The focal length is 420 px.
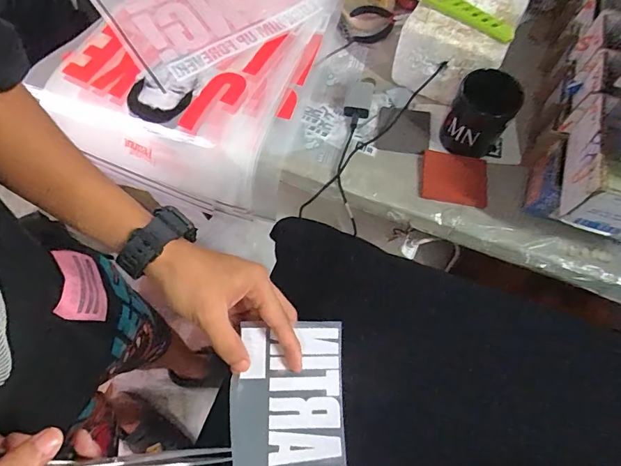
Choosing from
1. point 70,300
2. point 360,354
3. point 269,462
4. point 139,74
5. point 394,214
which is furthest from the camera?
point 139,74

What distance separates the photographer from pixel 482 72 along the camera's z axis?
563 millimetres

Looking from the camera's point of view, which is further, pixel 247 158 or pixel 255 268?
pixel 247 158

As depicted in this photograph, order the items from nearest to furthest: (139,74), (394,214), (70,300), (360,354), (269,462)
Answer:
(269,462), (70,300), (360,354), (394,214), (139,74)

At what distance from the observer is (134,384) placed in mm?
1133

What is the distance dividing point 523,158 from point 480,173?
7.0 centimetres

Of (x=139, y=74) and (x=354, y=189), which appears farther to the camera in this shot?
(x=139, y=74)

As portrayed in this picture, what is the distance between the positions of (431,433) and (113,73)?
670 millimetres

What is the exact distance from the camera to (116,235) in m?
0.324

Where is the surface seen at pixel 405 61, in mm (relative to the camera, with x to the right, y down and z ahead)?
(142, -255, 622)

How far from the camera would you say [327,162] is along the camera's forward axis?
598 millimetres

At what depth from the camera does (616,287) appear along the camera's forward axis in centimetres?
55.3

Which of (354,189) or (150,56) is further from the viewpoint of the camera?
(150,56)

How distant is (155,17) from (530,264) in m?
0.705

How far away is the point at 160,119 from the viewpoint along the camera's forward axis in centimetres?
64.0

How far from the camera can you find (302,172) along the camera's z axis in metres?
0.601

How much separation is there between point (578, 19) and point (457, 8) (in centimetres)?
18.3

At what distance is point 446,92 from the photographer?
637 mm

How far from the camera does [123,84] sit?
2.131ft

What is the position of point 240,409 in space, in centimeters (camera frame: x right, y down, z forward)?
(-5.8, 14.7, 34.7)

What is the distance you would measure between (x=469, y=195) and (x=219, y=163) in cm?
36.8

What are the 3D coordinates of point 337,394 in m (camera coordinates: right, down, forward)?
(0.023, 0.138, 0.357)

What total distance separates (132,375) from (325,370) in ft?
3.164
